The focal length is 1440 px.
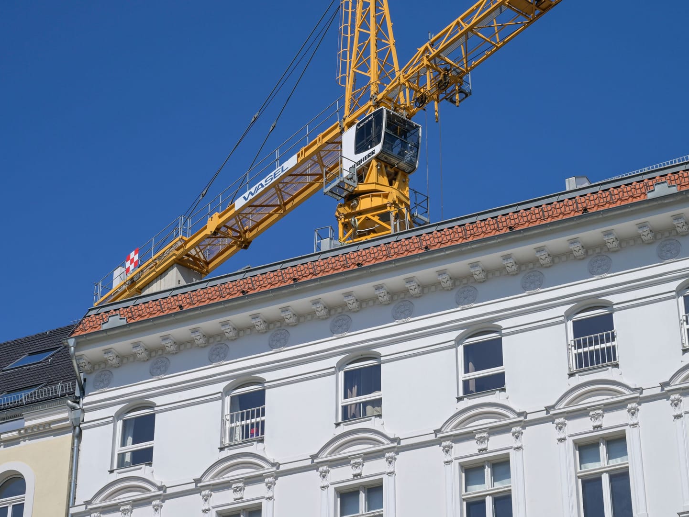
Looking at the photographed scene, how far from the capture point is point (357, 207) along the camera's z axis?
62.3 metres

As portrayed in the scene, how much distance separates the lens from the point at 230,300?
40872 mm

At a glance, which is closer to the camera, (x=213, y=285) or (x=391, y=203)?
(x=213, y=285)

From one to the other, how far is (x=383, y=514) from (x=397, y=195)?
2826 cm

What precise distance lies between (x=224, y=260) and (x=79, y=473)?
31.2 m

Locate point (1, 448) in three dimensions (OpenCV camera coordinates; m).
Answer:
(-10.18, 5.65, 43.16)

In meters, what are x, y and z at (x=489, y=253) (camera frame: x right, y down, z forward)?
(3.84, -0.12, 38.09)

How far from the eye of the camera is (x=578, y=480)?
114 feet

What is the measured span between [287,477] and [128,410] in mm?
6142

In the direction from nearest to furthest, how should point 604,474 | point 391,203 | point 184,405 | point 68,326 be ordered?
point 604,474 → point 184,405 → point 68,326 → point 391,203

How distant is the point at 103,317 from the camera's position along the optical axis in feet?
143

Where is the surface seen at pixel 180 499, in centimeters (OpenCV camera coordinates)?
(-448, 655, 3941)

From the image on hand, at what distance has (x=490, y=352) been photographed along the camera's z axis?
37804mm

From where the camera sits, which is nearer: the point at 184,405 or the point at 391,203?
the point at 184,405

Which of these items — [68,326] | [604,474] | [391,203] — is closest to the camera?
[604,474]

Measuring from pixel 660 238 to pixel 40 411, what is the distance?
18827 mm

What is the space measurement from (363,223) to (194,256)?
13279 mm

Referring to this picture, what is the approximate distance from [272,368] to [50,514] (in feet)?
25.2

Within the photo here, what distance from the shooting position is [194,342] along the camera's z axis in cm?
4166

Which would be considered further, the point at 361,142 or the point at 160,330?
the point at 361,142

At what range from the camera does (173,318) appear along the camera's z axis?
136 ft

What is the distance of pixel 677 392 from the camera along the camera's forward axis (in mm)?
34545

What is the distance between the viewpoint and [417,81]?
6892 cm
